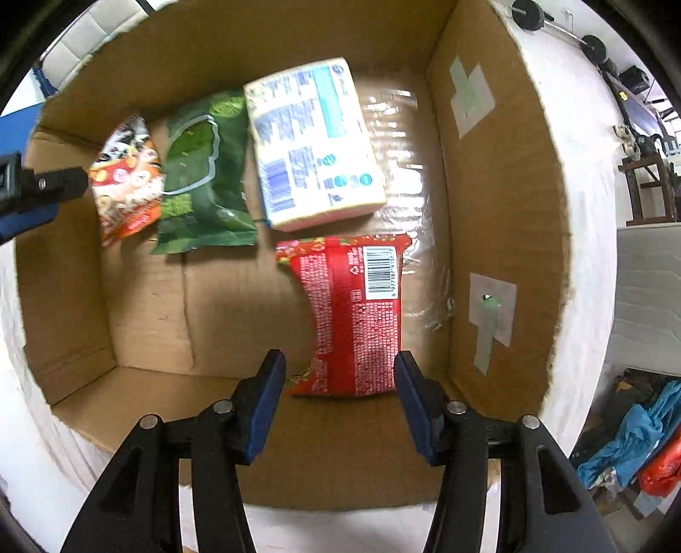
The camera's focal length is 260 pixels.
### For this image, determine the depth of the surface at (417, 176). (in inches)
Approximately 5.8 inches.

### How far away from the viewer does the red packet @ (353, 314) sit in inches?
About 5.8 inches from the camera.

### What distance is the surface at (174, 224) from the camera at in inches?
Approximately 5.5 inches.

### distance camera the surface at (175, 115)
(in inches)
Roughly 5.4 inches from the viewpoint.

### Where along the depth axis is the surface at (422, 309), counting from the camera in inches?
6.2 inches from the camera.

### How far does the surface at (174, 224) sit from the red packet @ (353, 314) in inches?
Straight line: 5.0 inches.

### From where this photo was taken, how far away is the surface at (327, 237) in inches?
Roughly 5.9 inches.

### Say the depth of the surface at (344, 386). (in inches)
Looks like 6.0 inches.

